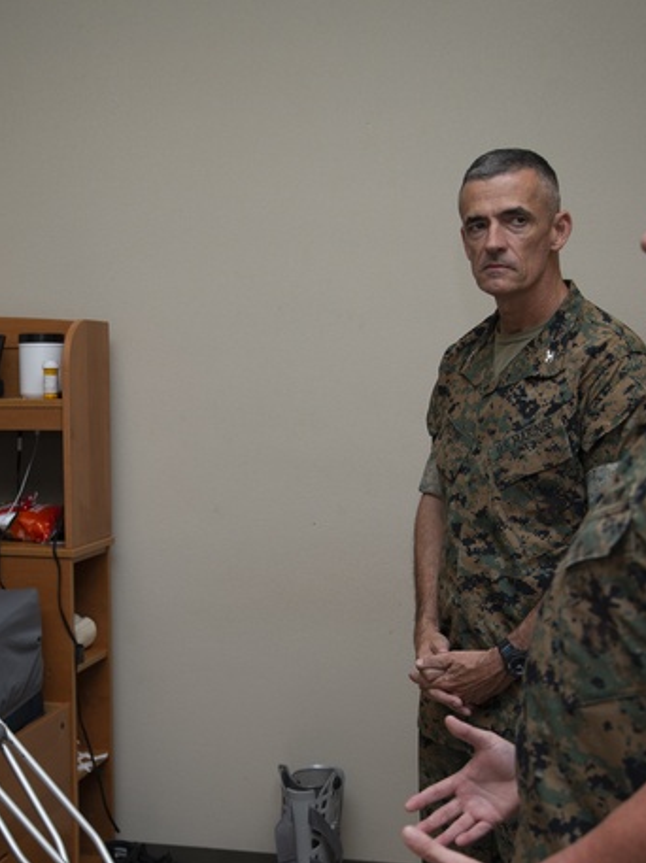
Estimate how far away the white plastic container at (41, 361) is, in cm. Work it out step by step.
Edge pixels: (41, 332), (41, 398)
Physical size ≈ 16.2 cm
Size in pixels = 398 − 332 = 66 px
Focal length ≈ 1240 px
Distance from the camera = focal length × physical size / size in pixels = 1240 × 16.2 / 66 = 304.4 cm
